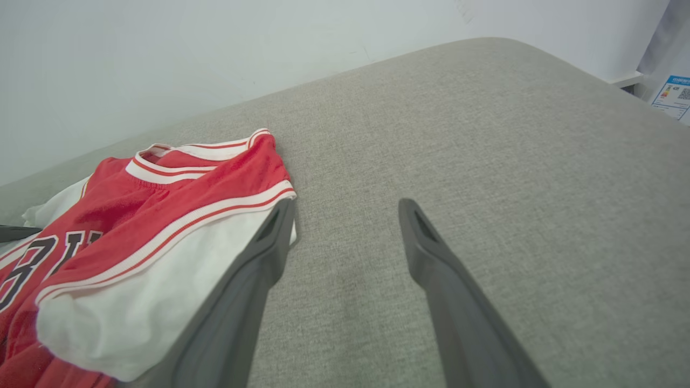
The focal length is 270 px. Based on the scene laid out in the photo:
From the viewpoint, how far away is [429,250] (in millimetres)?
81

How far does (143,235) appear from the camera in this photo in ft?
0.56

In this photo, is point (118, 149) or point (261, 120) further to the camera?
point (118, 149)

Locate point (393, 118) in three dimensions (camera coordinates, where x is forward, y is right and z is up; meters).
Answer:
(0.257, 0.049, 0.070)

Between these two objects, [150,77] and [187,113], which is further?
[187,113]

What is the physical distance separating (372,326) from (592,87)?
11.76 inches

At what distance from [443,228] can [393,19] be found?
478 millimetres

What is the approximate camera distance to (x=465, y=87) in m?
0.28

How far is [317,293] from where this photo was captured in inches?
6.16

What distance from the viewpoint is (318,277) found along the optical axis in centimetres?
16.2

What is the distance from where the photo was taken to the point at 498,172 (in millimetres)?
190

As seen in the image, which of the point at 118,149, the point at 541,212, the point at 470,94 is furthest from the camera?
the point at 118,149

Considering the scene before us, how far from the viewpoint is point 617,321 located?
11.8 centimetres

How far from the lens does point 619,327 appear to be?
0.382 ft

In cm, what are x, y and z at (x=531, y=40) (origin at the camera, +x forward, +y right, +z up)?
(55.6, 41.0, 32.7)

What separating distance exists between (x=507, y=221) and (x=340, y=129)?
16.4cm

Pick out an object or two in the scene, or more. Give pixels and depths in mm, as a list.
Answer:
- pale wall [215, 53]: 483 mm
- garment [135, 226]: 173 mm

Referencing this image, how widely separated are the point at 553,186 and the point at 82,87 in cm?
73.8
